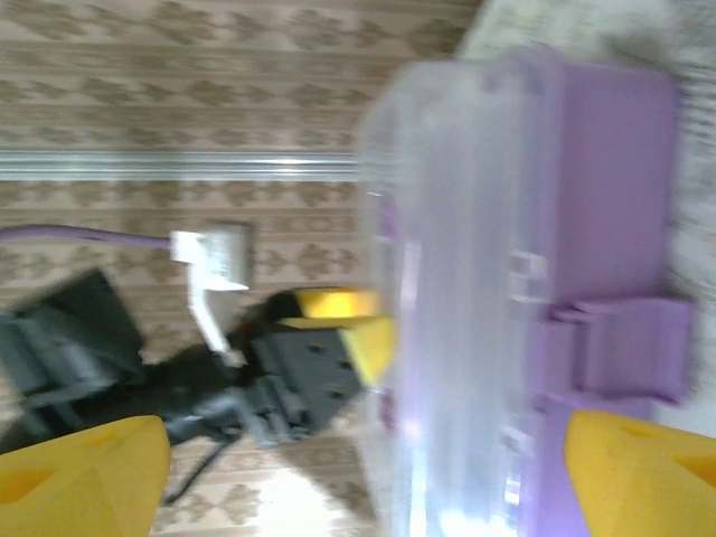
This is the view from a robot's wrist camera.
**Question:** 0.4 meters — is pixel (62, 260) closer than that to the camera? True or false?
**Answer:** False.

**Question:** Estimate the distance between the camera and pixel (130, 479). I need it in meters. No need to be exact.
**Answer:** 0.08

**Question:** How far is pixel (162, 440) from me, looking through this camera (meters)? No need to be exact.
**Answer:** 0.09

**Question:** Which of these is closer to the viewer: pixel (658, 341) or pixel (145, 170)?
**Answer:** pixel (658, 341)

**Question:** What distance separates pixel (312, 423) from the camera (meters)? No need to be exact.
**Answer:** 0.23

**Question:** Estimate depth: pixel (55, 199). I need it in meters. No need to be exact.
**Answer:** 0.77

